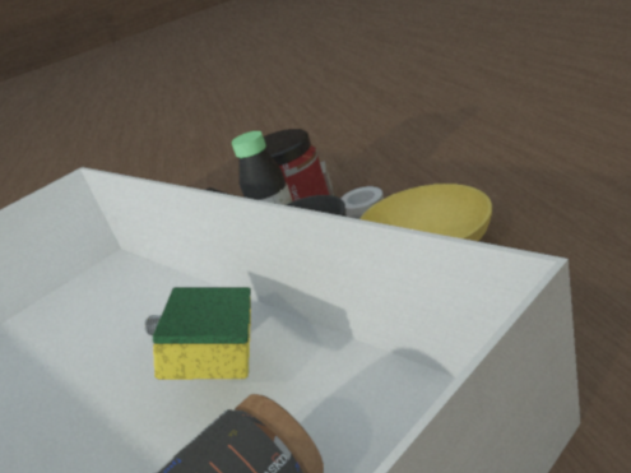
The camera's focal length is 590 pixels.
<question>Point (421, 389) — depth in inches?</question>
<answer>About 16.1in.</answer>
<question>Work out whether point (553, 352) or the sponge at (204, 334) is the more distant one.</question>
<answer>That's the sponge at (204, 334).</answer>
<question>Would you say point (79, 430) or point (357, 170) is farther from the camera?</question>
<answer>It would be point (357, 170).</answer>
